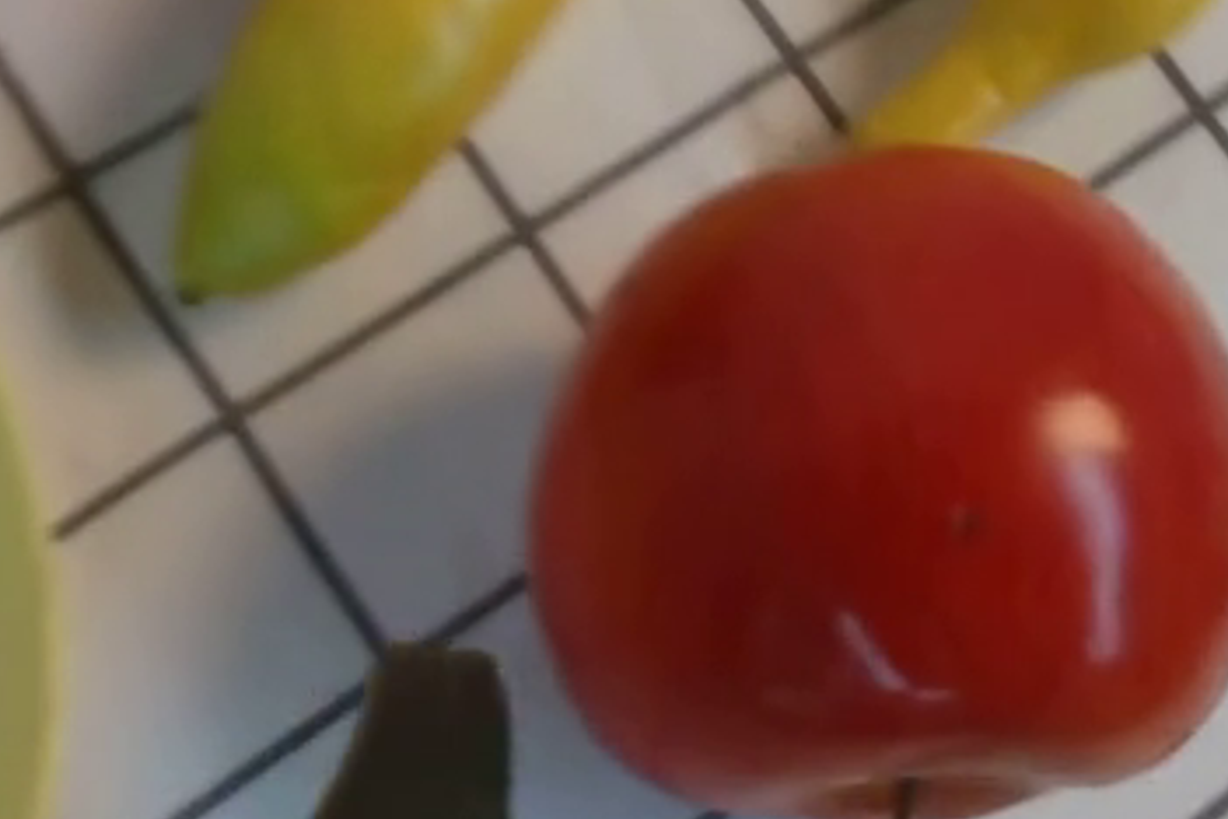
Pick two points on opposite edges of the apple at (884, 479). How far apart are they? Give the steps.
Actual size ≈ 7.6 cm
Edge pixels: (805, 170), (971, 814)
Size in the image = sqrt((971 - 805)^2 + (814 - 170)^2) = 665 px
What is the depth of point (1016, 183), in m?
0.221
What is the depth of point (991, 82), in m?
0.286
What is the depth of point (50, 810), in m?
0.262
